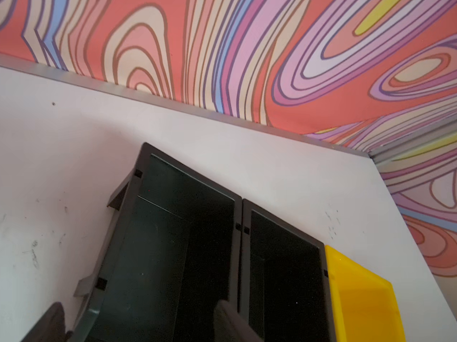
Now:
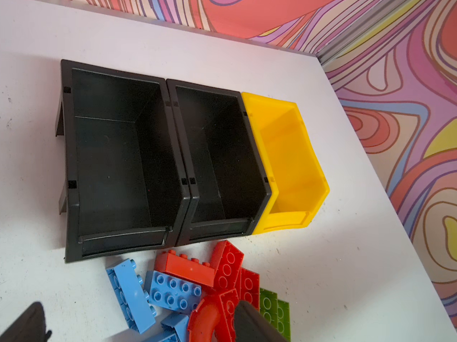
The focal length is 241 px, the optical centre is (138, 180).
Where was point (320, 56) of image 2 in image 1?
[374, 155]
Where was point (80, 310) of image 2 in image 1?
out of view
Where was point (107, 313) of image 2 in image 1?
out of view
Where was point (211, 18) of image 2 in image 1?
[270, 115]
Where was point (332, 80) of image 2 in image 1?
[388, 183]
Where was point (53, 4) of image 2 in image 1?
[119, 97]
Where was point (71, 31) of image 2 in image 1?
[134, 127]
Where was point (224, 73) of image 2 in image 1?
[283, 177]
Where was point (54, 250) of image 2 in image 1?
out of view
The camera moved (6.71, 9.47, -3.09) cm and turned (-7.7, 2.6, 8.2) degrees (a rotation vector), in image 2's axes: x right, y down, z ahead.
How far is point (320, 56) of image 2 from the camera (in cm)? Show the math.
Same point in image 1: (374, 155)
Lens distortion: small, but non-square pixels can throw off triangulation
Depth by eye ≈ 70.4 cm
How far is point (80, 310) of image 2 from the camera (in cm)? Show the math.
Same point in image 1: out of view, so can't triangulate
Depth by eye ≈ 24.4 cm
